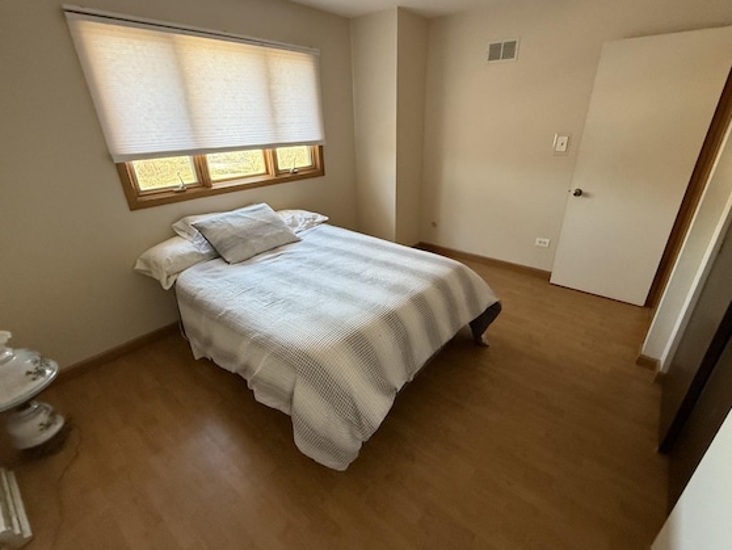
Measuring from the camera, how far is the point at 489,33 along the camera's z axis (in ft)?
8.83

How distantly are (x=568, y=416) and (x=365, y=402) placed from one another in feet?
3.69

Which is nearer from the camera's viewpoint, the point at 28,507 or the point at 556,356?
the point at 28,507

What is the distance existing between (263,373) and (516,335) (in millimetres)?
1752

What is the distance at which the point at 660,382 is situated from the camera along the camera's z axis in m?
1.87

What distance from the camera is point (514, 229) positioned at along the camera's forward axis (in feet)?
10.3

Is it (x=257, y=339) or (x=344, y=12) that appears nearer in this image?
(x=257, y=339)

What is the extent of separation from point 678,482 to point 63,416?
2814 mm

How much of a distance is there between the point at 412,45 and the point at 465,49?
47 cm

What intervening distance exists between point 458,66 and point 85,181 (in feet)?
9.81

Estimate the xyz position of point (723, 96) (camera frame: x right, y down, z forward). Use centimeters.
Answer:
(225, -112, 197)

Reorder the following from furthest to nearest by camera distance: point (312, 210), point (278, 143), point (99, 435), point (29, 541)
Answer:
point (312, 210), point (278, 143), point (99, 435), point (29, 541)

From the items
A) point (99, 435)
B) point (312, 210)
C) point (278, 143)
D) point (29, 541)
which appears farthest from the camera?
point (312, 210)

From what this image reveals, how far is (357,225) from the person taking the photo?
375 cm

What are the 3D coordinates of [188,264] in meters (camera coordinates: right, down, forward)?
(-1.12, -0.07, 2.12)

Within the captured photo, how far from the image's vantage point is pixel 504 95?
279 centimetres

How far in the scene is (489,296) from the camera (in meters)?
2.10

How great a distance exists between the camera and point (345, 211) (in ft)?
11.7

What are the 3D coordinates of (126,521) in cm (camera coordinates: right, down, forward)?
(-93, 96, 133)

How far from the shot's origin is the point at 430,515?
130 cm

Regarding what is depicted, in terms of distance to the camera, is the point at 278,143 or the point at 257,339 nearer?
the point at 257,339

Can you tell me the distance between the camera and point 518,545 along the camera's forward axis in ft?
3.92

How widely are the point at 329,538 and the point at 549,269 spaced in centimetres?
281
